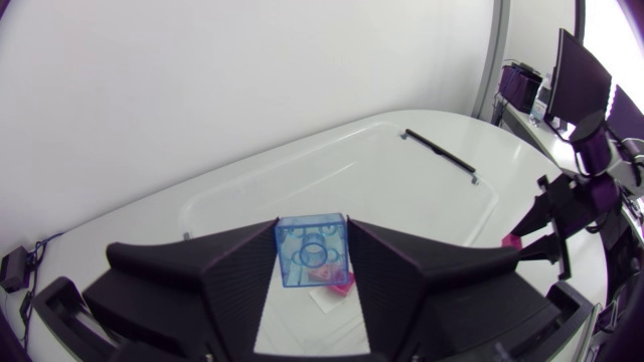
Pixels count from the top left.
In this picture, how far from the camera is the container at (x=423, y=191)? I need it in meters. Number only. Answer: 0.280
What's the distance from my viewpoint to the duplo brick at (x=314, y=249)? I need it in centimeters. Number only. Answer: 9.8
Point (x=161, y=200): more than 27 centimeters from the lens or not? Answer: yep
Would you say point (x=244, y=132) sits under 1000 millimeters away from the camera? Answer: yep
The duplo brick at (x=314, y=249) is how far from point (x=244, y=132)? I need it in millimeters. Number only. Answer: 457
